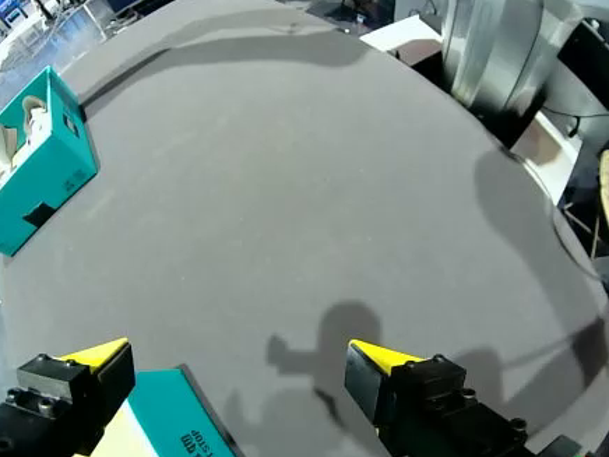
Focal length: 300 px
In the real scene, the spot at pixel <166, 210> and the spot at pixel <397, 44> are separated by 0.95 meters, point to point.
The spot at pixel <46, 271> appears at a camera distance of 0.38 meters.
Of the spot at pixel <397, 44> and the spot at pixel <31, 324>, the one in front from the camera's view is the spot at pixel <31, 324>.
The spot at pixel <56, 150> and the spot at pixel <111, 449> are 0.46 meters apart.
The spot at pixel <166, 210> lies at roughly 0.41 meters from the camera.
